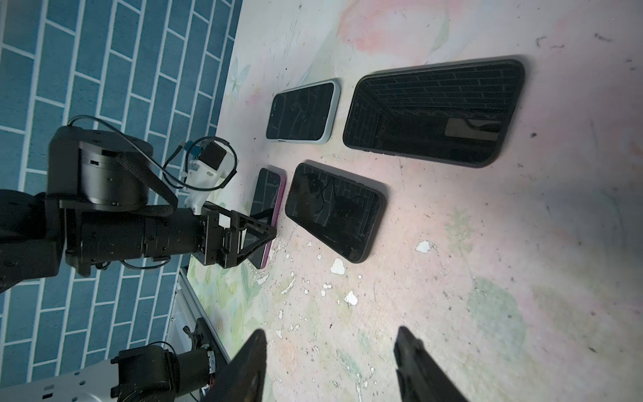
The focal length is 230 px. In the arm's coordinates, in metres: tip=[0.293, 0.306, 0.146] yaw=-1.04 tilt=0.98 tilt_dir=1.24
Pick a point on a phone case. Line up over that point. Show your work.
Phone case: at (333, 81)
Spot straight below the gripper: (435, 301)
Gap right in the image ≈ -0.089 m
Gap up in the image ≈ 0.237 m
Image right, in the arm's axes = (cos(yaw), sin(yaw)) = (cos(-1.04), sin(-1.04)) = (0.506, -0.862)
Image up, in the arm's axes = (-sin(yaw), cos(yaw)) = (0.862, 0.506)
Move = gap right × image right + gap up × image up = -0.089 × (0.506, -0.862) + 0.237 × (0.862, 0.506) = (0.159, 0.197) m
New position = tip + move = (0.293, 0.306) + (0.159, 0.197) = (0.452, 0.503) m
Distance to move = √(0.159² + 0.197²) = 0.253 m
Lined up before moving (within 0.02 m)? 0.253 ≥ 0.02, so no
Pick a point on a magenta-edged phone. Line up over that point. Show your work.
Magenta-edged phone: at (271, 180)
Spot straight below the gripper: (435, 301)
Gap right in the image ≈ -0.225 m
Gap up in the image ≈ 0.148 m
Image right, in the arm's axes = (cos(yaw), sin(yaw)) = (cos(-1.04), sin(-1.04)) = (0.506, -0.862)
Image up, in the arm's axes = (-sin(yaw), cos(yaw)) = (0.862, 0.506)
Move = gap right × image right + gap up × image up = -0.225 × (0.506, -0.862) + 0.148 × (0.862, 0.506) = (0.014, 0.269) m
New position = tip + move = (0.293, 0.306) + (0.014, 0.269) = (0.307, 0.575) m
Distance to move = √(0.014² + 0.269²) = 0.269 m
Lined up before moving (within 0.02 m)? 0.269 ≥ 0.02, so no
